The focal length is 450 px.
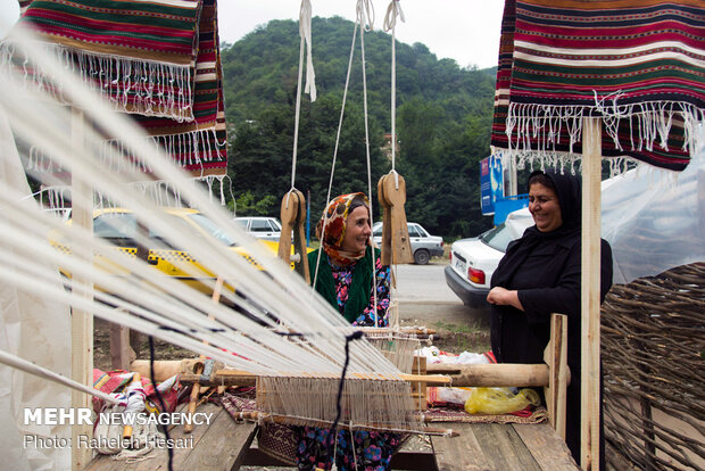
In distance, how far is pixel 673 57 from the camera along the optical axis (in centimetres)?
156

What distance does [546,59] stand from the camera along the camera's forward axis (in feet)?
5.39

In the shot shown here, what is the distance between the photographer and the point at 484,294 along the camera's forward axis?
18.7 feet

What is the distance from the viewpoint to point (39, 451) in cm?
186

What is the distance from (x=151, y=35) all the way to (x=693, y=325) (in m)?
2.72

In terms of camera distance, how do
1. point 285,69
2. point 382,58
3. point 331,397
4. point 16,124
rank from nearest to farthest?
point 16,124 < point 331,397 < point 382,58 < point 285,69

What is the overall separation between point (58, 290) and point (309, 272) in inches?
58.6

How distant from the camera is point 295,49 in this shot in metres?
40.0

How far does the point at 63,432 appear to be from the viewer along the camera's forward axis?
2.01 meters

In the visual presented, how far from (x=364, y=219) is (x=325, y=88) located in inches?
1517

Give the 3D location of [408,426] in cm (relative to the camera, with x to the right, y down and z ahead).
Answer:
(19, 63, 150)

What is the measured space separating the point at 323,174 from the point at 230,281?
27.4 meters

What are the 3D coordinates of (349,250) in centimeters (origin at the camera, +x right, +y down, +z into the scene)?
(-1, 7, 216)

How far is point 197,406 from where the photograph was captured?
196 centimetres

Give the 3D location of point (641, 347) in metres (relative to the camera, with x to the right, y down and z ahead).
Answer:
(1.61, 0.62, 2.49)

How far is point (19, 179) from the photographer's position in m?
1.92

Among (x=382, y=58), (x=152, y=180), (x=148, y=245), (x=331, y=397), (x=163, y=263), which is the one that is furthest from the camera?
(x=382, y=58)

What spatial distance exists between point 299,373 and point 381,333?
1.43ft

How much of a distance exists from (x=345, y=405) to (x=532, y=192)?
4.42ft

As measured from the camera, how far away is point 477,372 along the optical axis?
5.65ft

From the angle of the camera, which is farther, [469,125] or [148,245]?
[469,125]

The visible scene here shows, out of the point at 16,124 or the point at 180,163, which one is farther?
the point at 180,163

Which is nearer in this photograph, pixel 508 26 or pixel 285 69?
pixel 508 26
